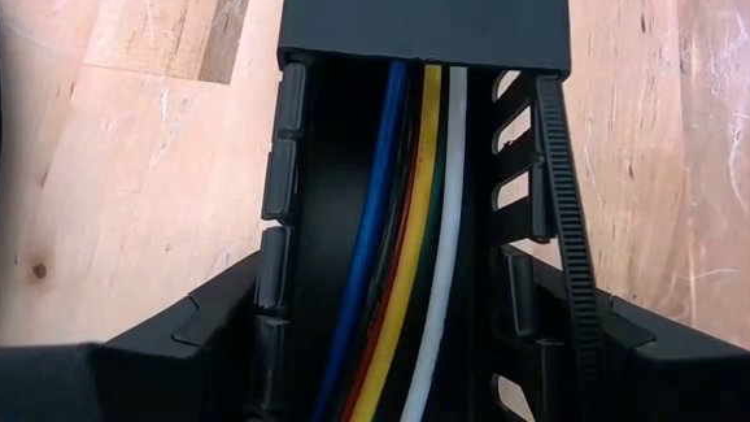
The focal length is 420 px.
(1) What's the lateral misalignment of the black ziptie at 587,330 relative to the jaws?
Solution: Right: 1.1 inches.
